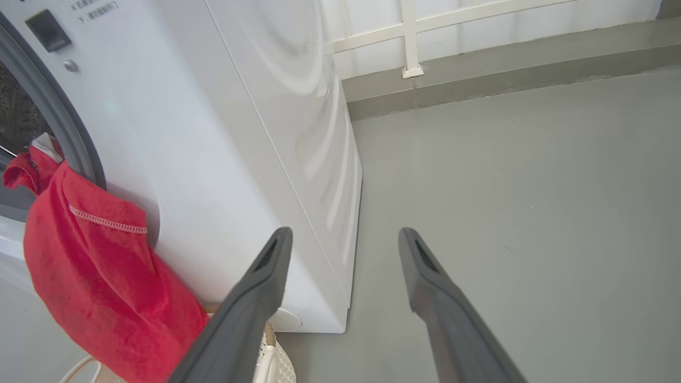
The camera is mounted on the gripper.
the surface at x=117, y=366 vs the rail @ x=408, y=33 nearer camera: surface at x=117, y=366
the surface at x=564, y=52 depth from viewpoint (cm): 65.8
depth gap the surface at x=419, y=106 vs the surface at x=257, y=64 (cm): 54.3
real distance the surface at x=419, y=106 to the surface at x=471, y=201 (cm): 36.4
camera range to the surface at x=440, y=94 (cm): 72.4
